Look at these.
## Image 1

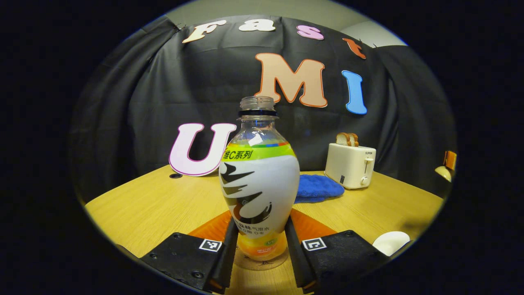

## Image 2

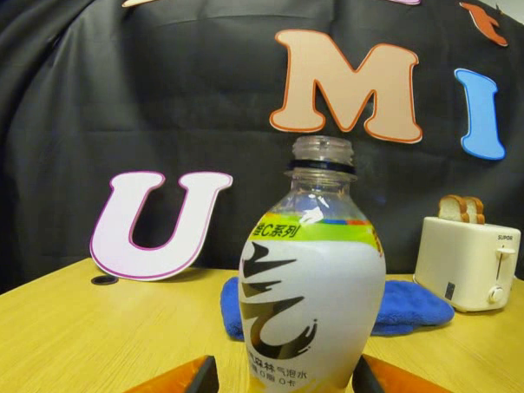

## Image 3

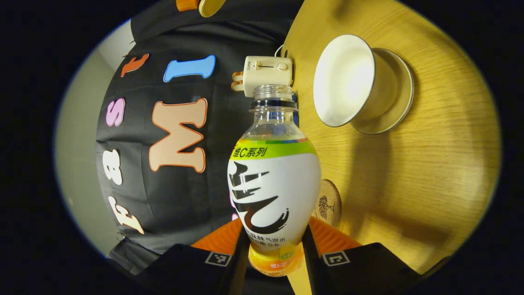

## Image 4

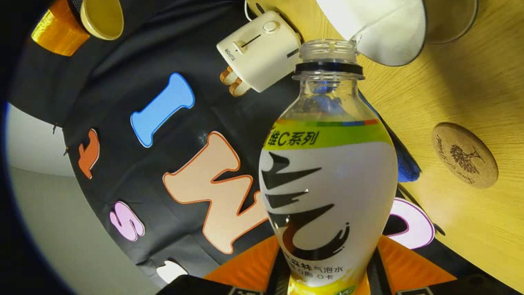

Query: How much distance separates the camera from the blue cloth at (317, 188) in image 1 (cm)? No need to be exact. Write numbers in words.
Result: thirty-three centimetres
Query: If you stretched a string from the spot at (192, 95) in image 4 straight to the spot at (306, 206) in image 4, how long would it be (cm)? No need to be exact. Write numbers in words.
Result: sixty-nine centimetres
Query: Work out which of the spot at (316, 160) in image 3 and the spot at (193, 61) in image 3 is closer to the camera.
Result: the spot at (316, 160) in image 3
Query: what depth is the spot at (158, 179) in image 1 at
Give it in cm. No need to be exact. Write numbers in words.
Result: thirty-seven centimetres
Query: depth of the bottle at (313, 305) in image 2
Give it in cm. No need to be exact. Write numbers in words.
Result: eight centimetres
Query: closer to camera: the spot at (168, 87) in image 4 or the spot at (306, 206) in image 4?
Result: the spot at (306, 206) in image 4
